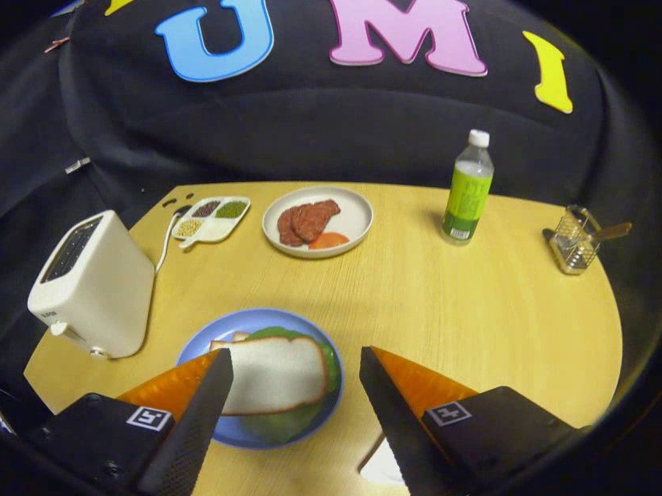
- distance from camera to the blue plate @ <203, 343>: 11 inches
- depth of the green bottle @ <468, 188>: 14 inches
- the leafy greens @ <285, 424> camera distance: 8 inches
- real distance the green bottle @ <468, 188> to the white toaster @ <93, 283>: 21 inches
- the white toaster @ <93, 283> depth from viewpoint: 9 inches
